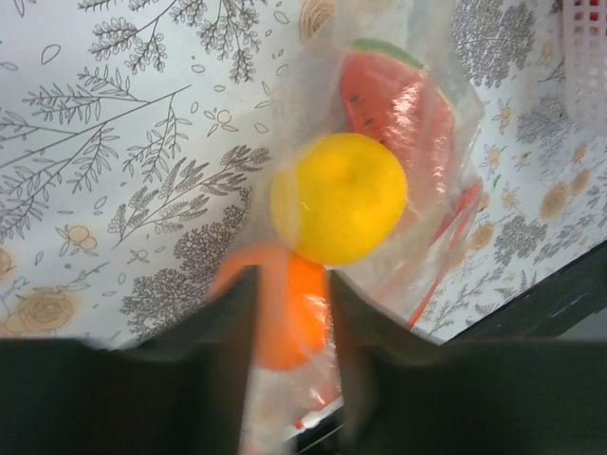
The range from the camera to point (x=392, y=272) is 325 mm.
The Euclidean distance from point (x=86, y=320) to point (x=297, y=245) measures 142 mm.
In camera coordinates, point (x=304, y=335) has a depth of 197 mm.
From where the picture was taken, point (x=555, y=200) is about 398 mm away.
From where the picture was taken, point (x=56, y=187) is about 195 mm away.
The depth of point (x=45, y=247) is 204 mm.
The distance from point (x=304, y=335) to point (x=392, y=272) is 151 mm.
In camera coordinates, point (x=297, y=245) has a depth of 202 mm.
